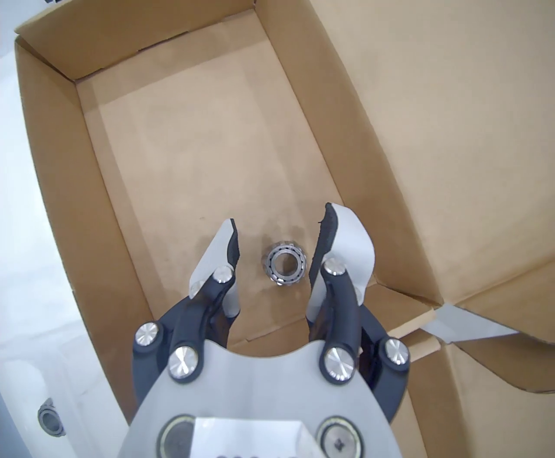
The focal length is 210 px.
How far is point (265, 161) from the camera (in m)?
0.19
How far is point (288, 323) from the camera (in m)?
0.18
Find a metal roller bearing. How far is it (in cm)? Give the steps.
Location: (284, 261)
Edge pixels: (284, 241), (284, 285)
Size in pixels = 285 − 241 = 44 px
Real size ≈ 3.6 cm
Distance from the camera = focal length × real size ÷ size in pixels = 210 × 3.6 ÷ 44 = 17.2 cm
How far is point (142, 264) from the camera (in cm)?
18.5
